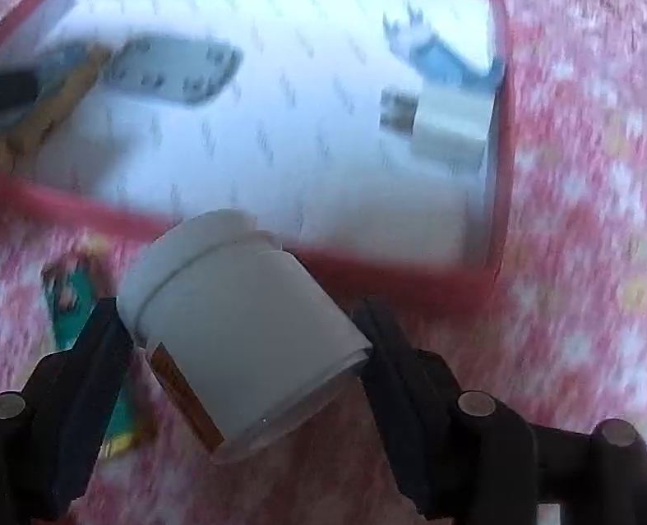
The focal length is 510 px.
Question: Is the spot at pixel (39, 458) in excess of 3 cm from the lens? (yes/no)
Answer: Yes.

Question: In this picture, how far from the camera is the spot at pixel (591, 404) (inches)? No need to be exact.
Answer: Around 6 in.

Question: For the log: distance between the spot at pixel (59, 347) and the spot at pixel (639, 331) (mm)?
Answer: Around 198 mm.

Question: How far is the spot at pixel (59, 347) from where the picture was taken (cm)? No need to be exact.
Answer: Around 16 cm.

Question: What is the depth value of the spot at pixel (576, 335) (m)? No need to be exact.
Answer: Around 0.16 m.

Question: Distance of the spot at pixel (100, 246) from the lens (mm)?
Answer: Around 187 mm.

